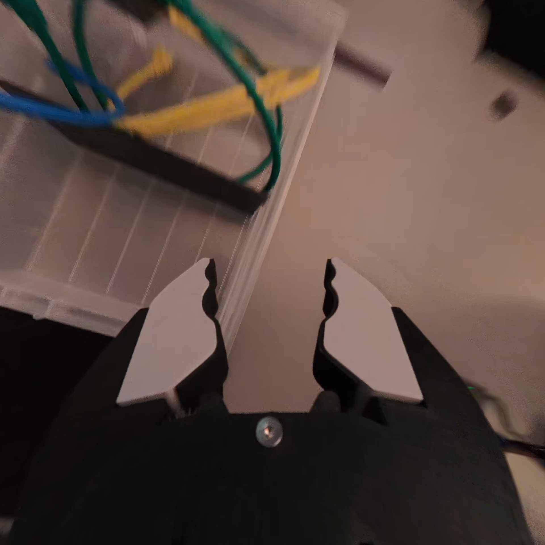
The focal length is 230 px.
Now determine: pixel (429, 424) or pixel (256, 183), which is farther from the camera? Tell me briefly. Looks like pixel (256, 183).
Checking: how far is pixel (256, 183) from pixel (303, 273)? Tell me briefly. Somewhere around 117mm.
Is the gap between the camera and pixel (7, 289) smaller than 80mm? no
Nearer to camera: pixel (429, 24), or pixel (92, 234)? Tell me briefly. Pixel (92, 234) is closer to the camera.
distance from camera to pixel (190, 227)? Tell me briefly. About 244mm from the camera.
